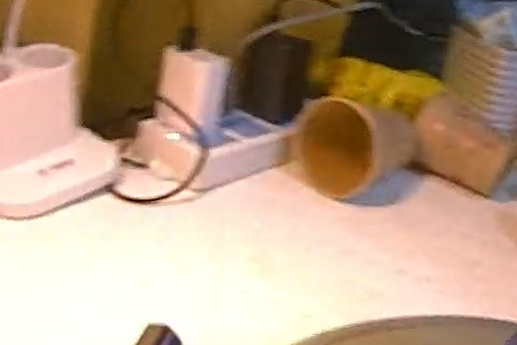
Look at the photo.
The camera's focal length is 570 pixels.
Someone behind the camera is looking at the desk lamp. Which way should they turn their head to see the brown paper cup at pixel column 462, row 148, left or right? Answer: right
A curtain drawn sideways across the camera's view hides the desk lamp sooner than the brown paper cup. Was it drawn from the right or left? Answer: left
